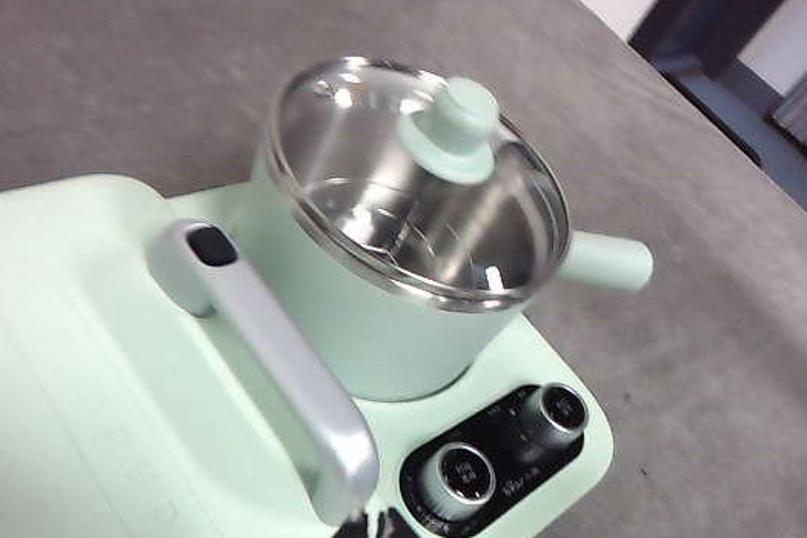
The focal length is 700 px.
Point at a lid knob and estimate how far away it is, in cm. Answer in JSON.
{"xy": [446, 137], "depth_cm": 30.6}
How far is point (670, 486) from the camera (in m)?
0.488
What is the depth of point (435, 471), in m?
0.328
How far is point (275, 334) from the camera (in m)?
0.274
